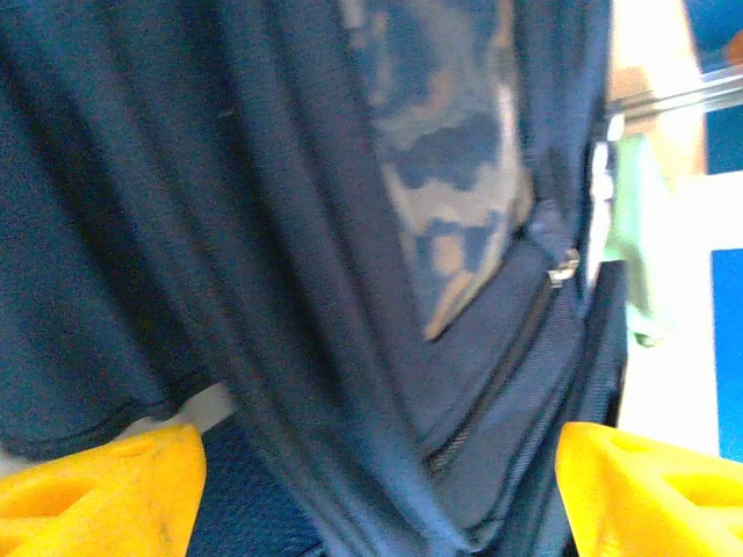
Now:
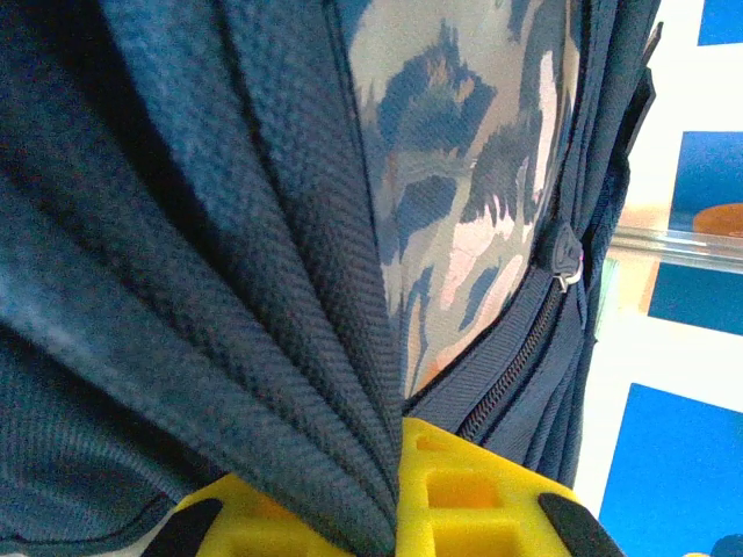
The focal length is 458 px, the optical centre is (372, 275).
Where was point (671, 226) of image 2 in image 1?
[706, 70]
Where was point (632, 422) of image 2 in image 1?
[723, 292]
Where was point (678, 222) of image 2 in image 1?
[710, 62]
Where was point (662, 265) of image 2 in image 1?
[708, 115]
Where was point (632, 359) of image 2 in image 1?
[703, 227]
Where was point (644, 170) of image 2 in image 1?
[648, 23]
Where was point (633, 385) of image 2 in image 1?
[713, 253]
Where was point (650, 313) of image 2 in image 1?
[709, 172]
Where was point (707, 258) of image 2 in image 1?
out of view
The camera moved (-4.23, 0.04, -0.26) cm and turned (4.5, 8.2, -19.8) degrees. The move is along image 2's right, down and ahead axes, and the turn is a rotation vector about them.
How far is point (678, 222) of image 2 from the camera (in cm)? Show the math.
In image 1: (710, 62)
Lens distortion: small
With the camera's turn undone = (710, 62) rotated by (-4.5, -8.2, 19.8) degrees = (652, 222)
Shift in x = 652 − 678 = -26 px
Pixels from centre = 652 − 372 = 280 px
Depth = (focal length × move right − pixels from centre × move ahead) ÷ shift = (458 × (-4.23) − 280 × (-0.26)) ÷ (-26) = (-1937.34 − (-72.8)) ÷ (-26) = -1864.54 ÷ (-26) = 71.7 cm
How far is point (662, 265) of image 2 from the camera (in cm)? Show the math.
In image 1: (708, 115)
Lens distortion: small
With the camera's turn undone = (708, 115) rotated by (-4.5, -8.2, 19.8) degrees = (637, 265)
Shift in x = 637 − 662 = -25 px
Pixels from centre = 637 − 372 = 265 px
Depth = (focal length × move right − pixels from centre × move ahead) ÷ shift = (458 × (-4.23) − 265 × (-0.26)) ÷ (-25) = (-1937.34 − (-68.9)) ÷ (-25) = -1868.44 ÷ (-25) = 74.7 cm
